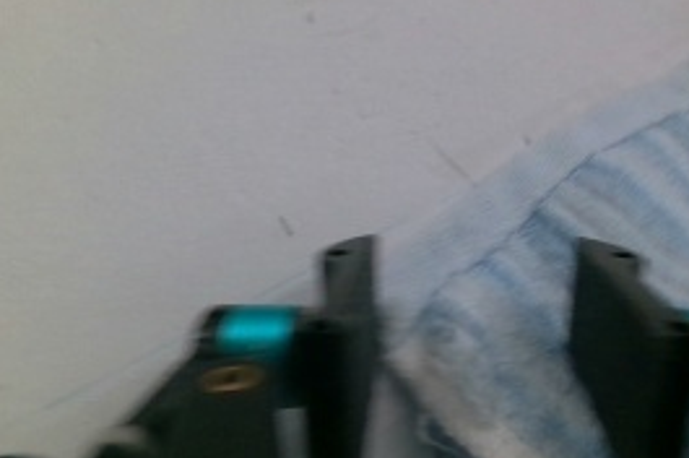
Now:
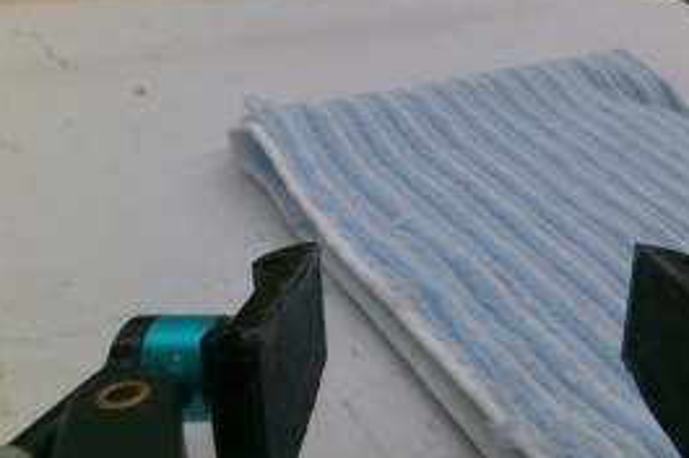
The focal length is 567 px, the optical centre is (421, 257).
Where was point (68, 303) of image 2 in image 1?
out of view
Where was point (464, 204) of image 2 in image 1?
[607, 148]
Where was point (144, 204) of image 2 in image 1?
[107, 177]
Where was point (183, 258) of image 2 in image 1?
[164, 279]
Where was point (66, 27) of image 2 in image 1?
out of view
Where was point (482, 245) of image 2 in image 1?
[639, 225]
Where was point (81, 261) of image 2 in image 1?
[5, 293]
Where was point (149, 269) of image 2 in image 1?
[110, 302]
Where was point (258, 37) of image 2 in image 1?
out of view
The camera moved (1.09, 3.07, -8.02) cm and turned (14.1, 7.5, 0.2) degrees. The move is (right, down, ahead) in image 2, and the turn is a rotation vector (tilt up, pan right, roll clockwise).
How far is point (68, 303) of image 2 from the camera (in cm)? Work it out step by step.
In image 1: out of view, so can't triangulate
Estimated depth ≈ 16.0 cm
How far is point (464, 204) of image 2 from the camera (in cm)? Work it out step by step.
In image 1: (607, 148)
Lens distortion: small
Corrected for the turn = (607, 148) rotated by (-14.1, -7.5, -0.2) degrees = (525, 290)
Parallax in y = 290 − 204 = 86 px
Pixels from centre = 290 − 257 = 33 px
Depth = (focal length × move down − pixels from centre × move ahead) / parallax = (567 × 3.07 − 33 × (-8.02)) / 86 = (1740.69 − (-264.66)) / 86 = 2005.35 / 86 = 23.3 cm
